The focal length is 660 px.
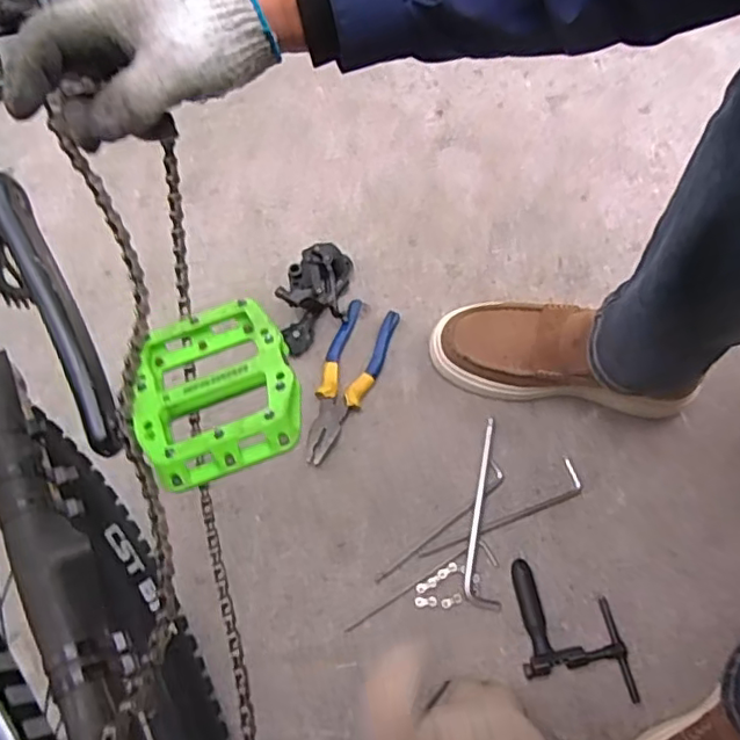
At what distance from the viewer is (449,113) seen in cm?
87.8

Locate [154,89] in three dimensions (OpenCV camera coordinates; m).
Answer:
(-0.127, -0.165, 0.391)

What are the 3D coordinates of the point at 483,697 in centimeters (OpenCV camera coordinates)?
(9.8, 28.4, 57.6)

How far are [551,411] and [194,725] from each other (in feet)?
1.52

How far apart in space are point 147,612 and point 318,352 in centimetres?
32.9

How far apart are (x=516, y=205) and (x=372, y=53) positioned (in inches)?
16.47

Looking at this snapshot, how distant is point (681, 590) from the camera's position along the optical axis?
0.65 m

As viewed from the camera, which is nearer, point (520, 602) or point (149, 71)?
point (149, 71)

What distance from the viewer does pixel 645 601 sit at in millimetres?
647

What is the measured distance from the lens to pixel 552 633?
0.65m

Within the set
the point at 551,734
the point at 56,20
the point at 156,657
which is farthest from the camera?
the point at 551,734

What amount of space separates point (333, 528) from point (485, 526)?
156 mm

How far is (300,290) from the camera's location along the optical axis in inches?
28.91

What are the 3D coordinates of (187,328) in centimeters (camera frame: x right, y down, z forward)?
(-12.0, -2.7, 43.5)

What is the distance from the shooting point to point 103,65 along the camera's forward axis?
40.5cm

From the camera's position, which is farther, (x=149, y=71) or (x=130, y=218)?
(x=130, y=218)

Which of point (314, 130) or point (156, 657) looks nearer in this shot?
point (156, 657)

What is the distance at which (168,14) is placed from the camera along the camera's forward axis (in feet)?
1.28

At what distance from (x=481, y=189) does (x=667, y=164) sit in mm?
240

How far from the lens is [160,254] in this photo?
825 millimetres

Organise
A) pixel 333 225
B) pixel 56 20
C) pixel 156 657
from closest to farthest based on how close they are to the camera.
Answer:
pixel 156 657, pixel 56 20, pixel 333 225

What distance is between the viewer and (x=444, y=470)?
27.57 inches

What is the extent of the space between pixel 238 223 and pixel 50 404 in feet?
1.01
